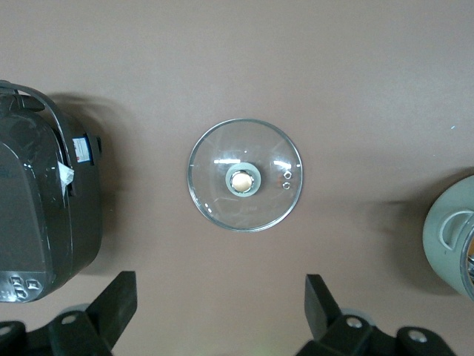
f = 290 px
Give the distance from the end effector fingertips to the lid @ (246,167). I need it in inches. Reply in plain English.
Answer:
About 15.9 in.
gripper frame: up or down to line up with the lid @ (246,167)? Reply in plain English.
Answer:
Move up.
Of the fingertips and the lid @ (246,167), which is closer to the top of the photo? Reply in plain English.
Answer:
The lid @ (246,167) is nearer the top of the photo than the fingertips.
